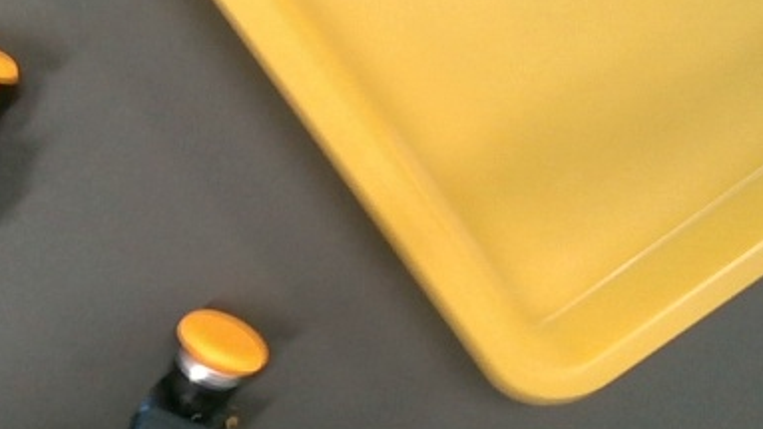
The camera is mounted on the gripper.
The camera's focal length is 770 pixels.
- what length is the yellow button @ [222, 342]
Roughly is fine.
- approximately 4 cm
